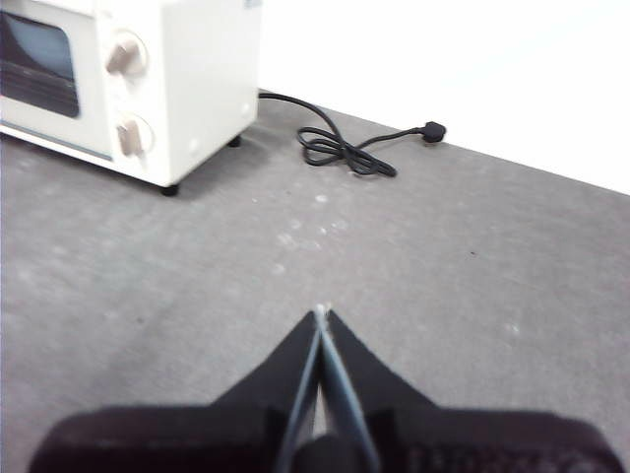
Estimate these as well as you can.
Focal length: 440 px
I need to know which is nearer the camera, the spot at (503, 158) or the spot at (193, 199).
(1) the spot at (503, 158)
(2) the spot at (193, 199)
Answer:
2
Who is nearer to the camera, the spot at (302, 314) or the spot at (595, 185)?
(1) the spot at (595, 185)
(2) the spot at (302, 314)
Answer:
2
What distance is the spot at (374, 235) from the camera at?
(1) 1340 mm
(2) 304 mm
(3) 817 mm
(4) 498 mm
Answer:
4
